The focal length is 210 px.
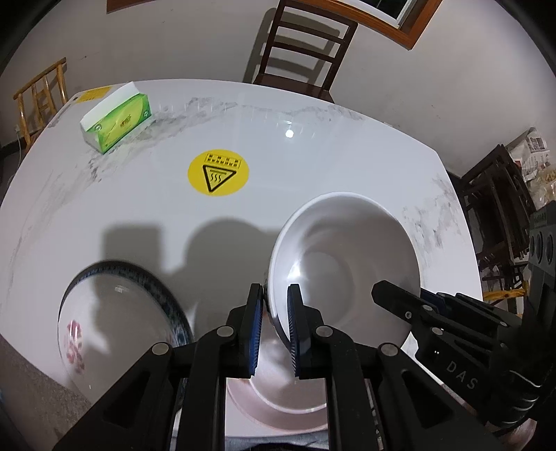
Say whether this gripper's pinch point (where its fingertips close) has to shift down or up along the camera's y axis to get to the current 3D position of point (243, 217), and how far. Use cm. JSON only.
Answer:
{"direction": "up", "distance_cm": 6.0}

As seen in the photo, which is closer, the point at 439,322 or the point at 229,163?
the point at 439,322

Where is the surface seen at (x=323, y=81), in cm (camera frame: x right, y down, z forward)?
(24.7, -82.7, 90.3)

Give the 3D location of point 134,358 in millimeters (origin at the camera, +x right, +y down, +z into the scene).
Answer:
(-170, 147, 181)

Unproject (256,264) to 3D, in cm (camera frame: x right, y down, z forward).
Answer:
(-2.6, 3.7, 27.5)

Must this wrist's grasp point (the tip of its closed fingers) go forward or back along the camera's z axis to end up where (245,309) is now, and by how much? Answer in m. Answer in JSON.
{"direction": "back", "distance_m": 0.032}

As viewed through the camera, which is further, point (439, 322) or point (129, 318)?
point (129, 318)

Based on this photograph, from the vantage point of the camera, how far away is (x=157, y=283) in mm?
208

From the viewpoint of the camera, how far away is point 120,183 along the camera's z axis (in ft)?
0.888

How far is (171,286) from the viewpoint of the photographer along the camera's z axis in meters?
0.237

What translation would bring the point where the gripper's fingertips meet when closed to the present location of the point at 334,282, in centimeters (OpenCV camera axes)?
(4.7, 0.4, 3.8)

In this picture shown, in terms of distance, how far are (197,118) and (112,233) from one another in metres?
0.274

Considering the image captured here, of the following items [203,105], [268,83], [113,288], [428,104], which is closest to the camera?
[113,288]

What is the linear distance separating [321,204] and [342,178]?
10.89 inches

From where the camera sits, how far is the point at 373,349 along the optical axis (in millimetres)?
68

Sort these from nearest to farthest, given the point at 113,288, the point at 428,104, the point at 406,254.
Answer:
the point at 406,254, the point at 113,288, the point at 428,104

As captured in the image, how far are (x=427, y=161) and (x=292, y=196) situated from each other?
51.8cm

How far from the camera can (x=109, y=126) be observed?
256 mm

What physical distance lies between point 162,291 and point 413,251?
0.797 feet

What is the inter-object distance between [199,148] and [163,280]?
22.7 centimetres

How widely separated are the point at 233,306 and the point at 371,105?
1313mm

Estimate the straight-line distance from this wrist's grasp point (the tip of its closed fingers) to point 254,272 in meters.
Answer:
0.143

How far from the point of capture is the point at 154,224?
0.857ft

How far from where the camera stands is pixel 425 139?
1.198m

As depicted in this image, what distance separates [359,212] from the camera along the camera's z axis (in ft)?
0.476

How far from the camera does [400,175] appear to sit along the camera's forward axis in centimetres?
44.0

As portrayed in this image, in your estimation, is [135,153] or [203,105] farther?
[203,105]
